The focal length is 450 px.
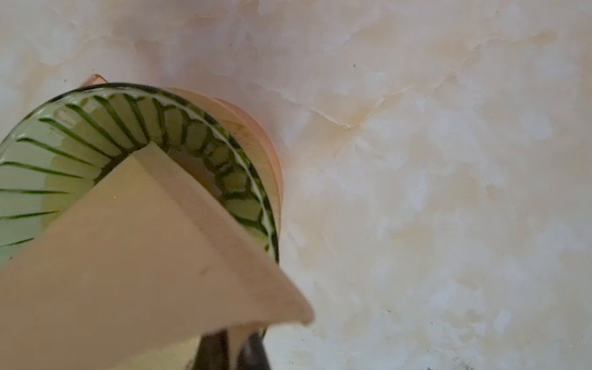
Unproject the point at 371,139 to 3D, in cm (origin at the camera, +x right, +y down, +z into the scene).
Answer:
(4.5, -2.9, 28.9)

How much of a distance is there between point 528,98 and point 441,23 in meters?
0.067

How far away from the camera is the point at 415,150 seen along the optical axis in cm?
29.2

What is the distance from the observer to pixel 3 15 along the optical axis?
257mm

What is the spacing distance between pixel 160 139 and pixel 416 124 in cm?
18.8

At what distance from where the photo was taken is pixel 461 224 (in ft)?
0.986

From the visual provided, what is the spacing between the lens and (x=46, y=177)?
0.456ft

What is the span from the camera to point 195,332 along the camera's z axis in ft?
0.290

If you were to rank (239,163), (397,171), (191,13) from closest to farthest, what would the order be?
(239,163) < (191,13) < (397,171)

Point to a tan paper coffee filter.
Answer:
[91,297]

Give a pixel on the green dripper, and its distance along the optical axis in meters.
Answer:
(51, 177), 0.141 meters

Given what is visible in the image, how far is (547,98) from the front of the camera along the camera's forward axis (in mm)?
295

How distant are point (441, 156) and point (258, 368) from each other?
23.5 centimetres

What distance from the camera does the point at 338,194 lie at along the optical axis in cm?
29.2

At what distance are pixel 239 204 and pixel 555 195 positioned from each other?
23.5 centimetres

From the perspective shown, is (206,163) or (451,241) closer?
(206,163)

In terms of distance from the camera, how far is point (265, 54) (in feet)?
0.906

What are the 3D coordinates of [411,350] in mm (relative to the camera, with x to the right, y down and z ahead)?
(65, 88, 308)

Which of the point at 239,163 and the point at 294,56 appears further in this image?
the point at 294,56
